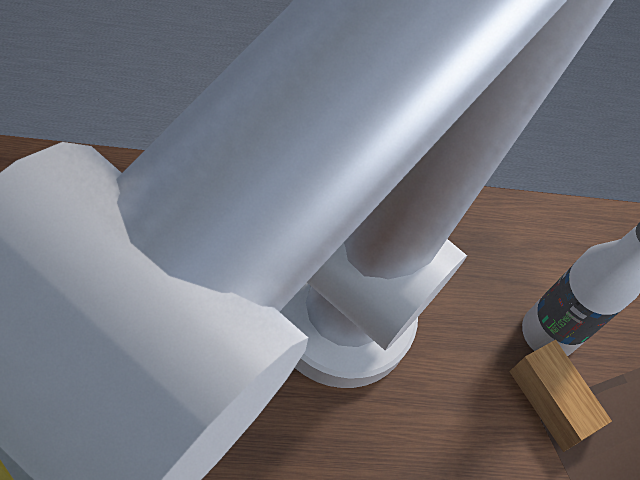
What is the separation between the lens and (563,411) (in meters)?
0.943

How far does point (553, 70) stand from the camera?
1.948 ft

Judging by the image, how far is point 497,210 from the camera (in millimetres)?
1082

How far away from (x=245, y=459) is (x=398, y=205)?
308mm

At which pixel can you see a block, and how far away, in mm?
(560, 395), 950 mm

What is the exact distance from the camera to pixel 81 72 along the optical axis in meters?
2.015

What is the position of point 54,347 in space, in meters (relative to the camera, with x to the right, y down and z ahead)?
(-0.088, 0.036, 0.336)

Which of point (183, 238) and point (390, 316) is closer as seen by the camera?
point (183, 238)

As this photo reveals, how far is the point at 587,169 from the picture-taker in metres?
2.159

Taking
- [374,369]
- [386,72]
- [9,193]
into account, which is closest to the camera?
[9,193]

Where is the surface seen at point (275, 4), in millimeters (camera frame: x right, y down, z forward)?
(-96, -510, 2194)

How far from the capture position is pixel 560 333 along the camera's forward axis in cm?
96.5

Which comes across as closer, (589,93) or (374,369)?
(374,369)

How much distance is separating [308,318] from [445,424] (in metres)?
0.165

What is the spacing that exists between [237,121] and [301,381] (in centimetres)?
60.7

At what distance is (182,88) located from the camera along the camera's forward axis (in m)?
2.046

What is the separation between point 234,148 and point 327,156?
34mm

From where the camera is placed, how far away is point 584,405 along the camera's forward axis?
95.0 cm
